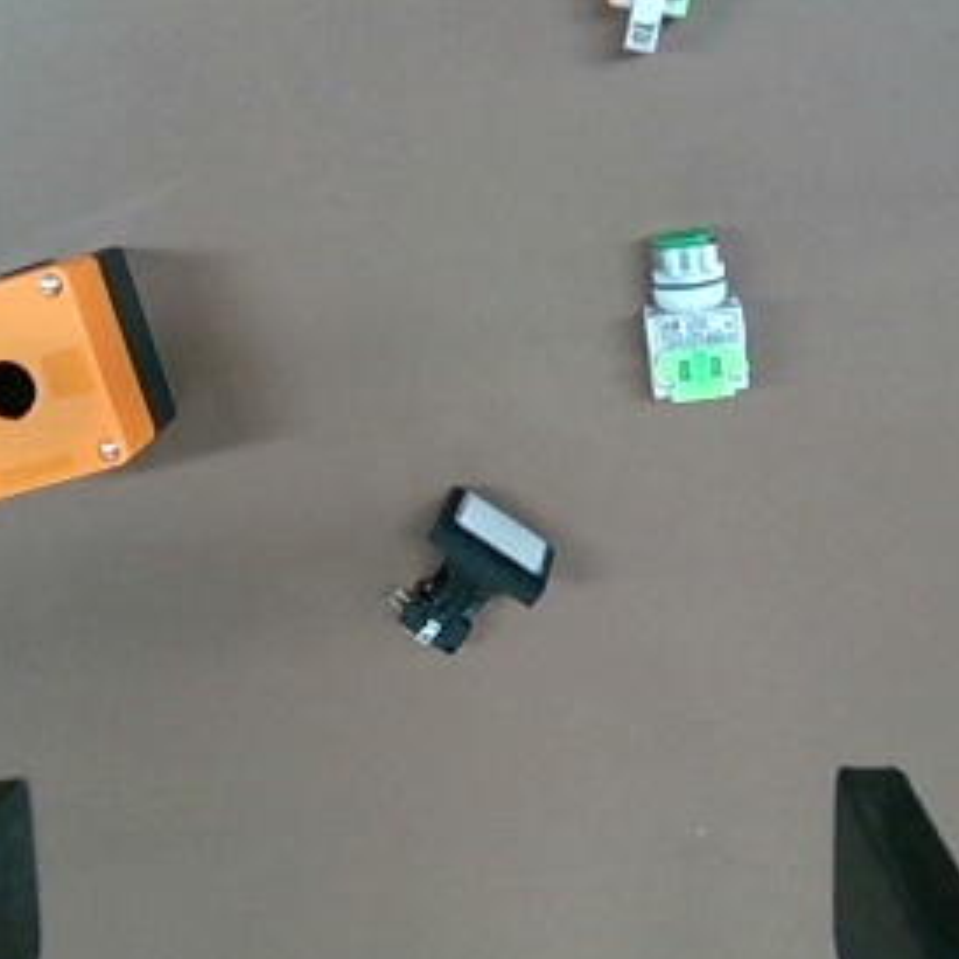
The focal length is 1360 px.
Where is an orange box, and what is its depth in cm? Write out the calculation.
Location: (33, 372)
Edge pixels: (0, 277), (66, 476)
Apparent span = sqrt((66 - 0)^2 + (476 - 277)^2) = 210 px
Real span ≈ 7.6 cm
Distance from the camera = focal length * real span / apparent span = 1360 * 7.6 / 210 = 49.2 cm
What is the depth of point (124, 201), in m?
0.542
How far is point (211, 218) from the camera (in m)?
0.543
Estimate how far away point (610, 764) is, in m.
0.579
